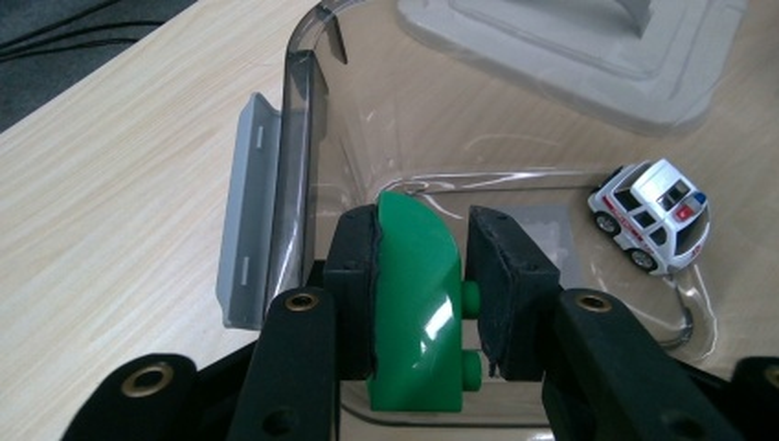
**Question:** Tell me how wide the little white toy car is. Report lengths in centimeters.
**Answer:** 6.2 cm

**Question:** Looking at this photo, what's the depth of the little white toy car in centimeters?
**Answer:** 21.0 cm

